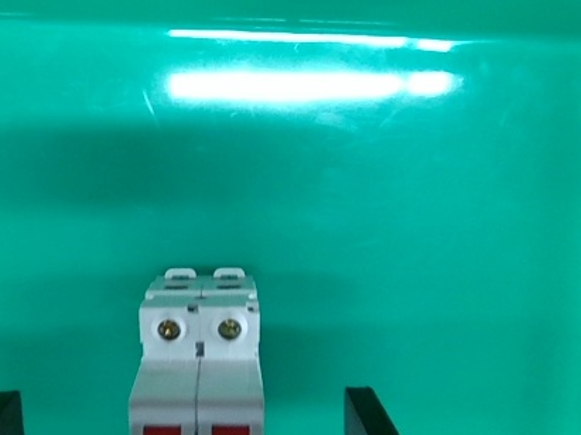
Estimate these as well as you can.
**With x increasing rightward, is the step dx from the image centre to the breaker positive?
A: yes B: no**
B

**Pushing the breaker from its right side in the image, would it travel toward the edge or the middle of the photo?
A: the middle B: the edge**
B

